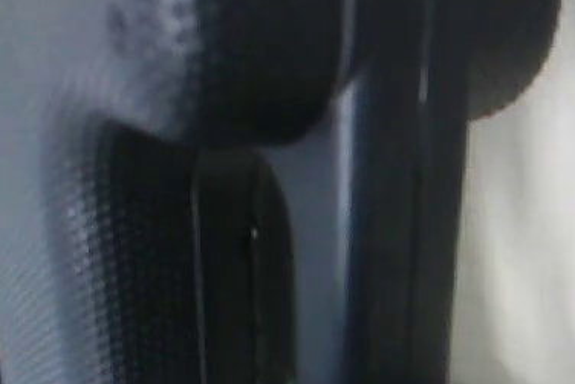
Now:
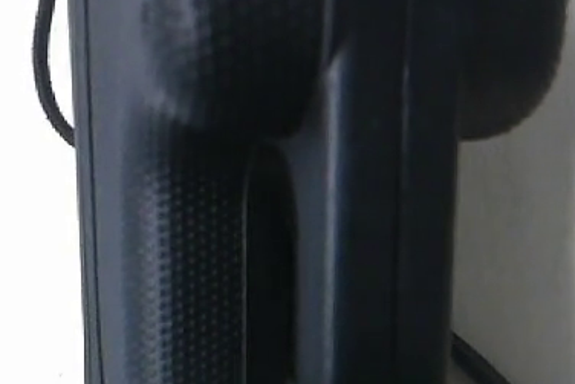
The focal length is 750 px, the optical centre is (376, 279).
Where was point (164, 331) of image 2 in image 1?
moved
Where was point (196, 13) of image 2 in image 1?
moved
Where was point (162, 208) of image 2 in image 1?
moved
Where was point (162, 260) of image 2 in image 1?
moved
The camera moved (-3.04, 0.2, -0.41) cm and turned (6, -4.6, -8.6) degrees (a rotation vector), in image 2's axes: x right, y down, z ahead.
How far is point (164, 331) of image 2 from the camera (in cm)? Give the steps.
Match in image 1: it moved, so can't triangulate
Depth ≈ 11.3 cm
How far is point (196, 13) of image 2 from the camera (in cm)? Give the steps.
Match in image 1: it moved, so can't triangulate
Depth ≈ 9.0 cm
